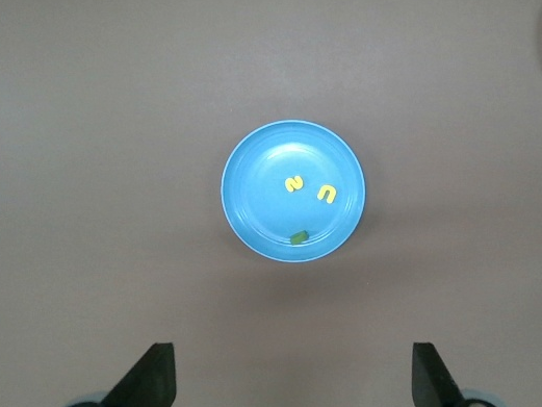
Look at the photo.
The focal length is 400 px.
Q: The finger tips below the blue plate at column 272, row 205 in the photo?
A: yes
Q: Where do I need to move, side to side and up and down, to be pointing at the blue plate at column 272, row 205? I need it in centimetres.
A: 6 to the left and 2 up
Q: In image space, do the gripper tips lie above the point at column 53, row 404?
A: yes
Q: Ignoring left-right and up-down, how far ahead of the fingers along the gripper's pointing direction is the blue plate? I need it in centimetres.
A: 41
